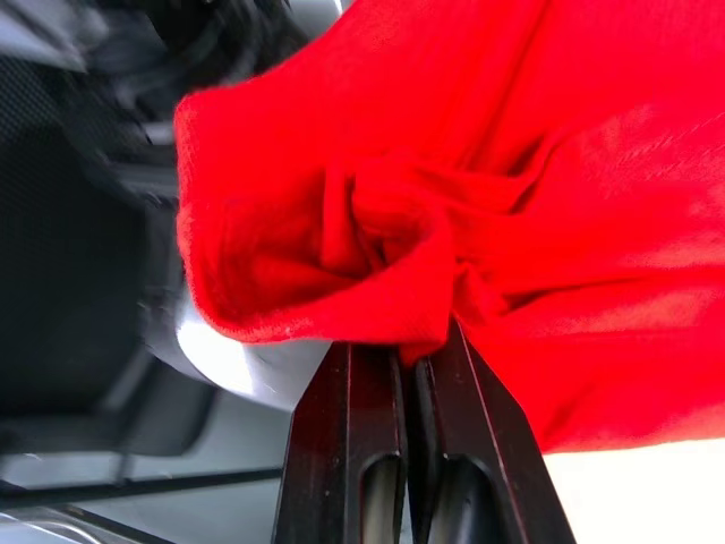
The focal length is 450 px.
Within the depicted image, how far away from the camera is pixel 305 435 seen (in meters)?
0.060

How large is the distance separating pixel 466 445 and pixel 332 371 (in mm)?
21

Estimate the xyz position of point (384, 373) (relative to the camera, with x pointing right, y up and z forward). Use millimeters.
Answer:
(3, -15, 66)

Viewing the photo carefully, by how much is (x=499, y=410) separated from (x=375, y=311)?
0.023 meters

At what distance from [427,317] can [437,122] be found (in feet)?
0.160

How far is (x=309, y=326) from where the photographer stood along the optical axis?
0.219 feet

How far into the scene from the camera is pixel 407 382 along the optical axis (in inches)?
2.73

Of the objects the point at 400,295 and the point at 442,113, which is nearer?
the point at 400,295

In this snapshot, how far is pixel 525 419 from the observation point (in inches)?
2.52

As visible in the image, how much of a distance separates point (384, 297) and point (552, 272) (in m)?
0.053

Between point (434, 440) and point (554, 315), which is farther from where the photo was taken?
point (554, 315)

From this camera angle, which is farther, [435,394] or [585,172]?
[585,172]

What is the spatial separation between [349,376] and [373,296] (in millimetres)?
12

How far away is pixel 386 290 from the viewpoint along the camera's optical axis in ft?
0.222

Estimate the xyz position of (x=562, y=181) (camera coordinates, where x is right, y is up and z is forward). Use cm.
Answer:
(4.3, 1.9, 9.6)

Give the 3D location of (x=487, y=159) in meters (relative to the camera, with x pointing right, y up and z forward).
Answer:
(0.029, 0.025, 0.103)

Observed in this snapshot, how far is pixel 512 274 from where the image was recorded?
10.0cm

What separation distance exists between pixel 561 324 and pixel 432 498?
56 millimetres

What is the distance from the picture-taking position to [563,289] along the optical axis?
10.3 centimetres

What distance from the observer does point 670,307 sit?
0.105 metres

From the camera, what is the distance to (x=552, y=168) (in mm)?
95
